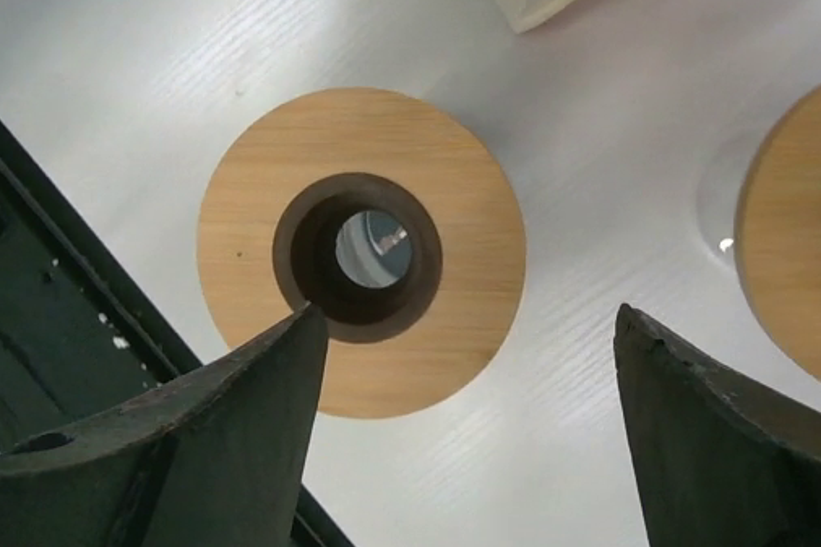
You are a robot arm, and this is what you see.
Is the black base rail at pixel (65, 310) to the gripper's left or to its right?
left
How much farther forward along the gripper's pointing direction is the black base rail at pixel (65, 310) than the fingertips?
approximately 134 millimetres
